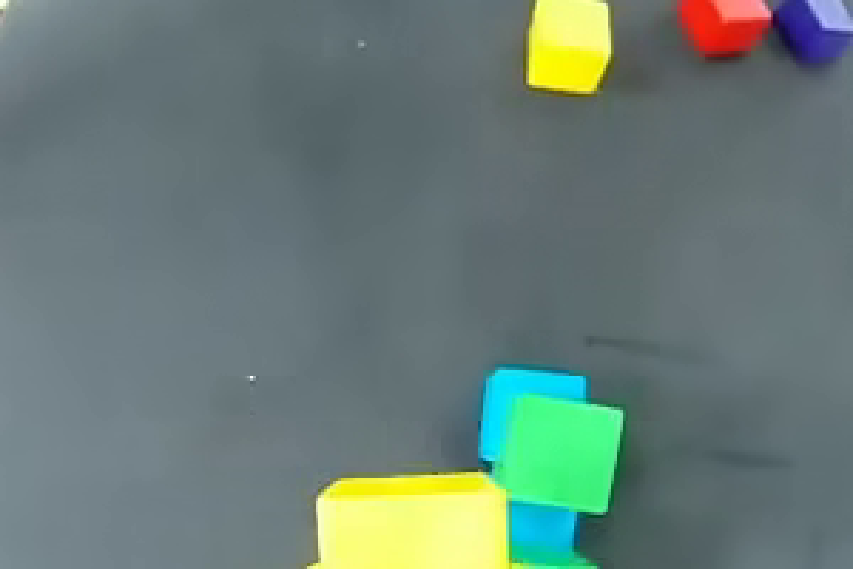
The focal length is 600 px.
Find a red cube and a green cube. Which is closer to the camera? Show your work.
Red cube: pixel (726, 18), depth ≈ 21.4 cm
Green cube: pixel (564, 445), depth ≈ 15.8 cm
Depths: 15.8 < 21.4
Closer to the camera: green cube
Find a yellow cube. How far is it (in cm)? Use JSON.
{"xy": [570, 27], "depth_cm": 20.9}
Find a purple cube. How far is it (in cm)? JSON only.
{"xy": [814, 21], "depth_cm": 21.9}
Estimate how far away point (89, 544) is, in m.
0.208
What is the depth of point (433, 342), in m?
0.221
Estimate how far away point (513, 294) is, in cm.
22.4
